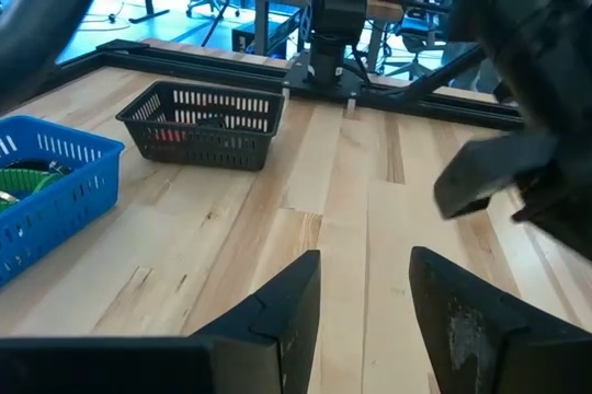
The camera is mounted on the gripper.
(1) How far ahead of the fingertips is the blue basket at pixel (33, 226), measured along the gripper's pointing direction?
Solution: 12.2 centimeters
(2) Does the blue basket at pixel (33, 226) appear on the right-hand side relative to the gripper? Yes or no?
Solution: no
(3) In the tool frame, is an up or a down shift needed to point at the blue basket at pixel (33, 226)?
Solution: down
